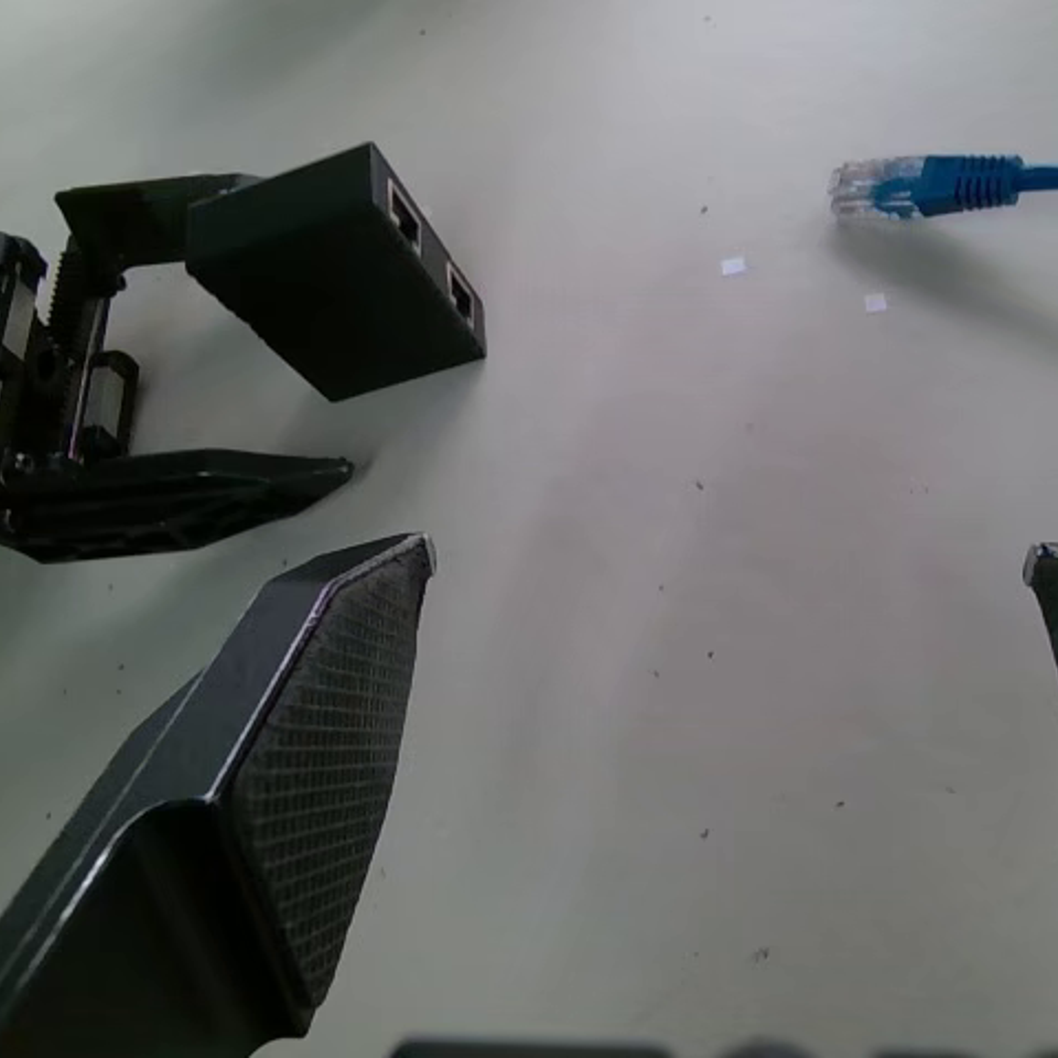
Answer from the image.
the small black box at x=322, y=252 aperture needed (m)	0.046
sensor-to-small black box at x=322, y=252 distance (m)	0.179
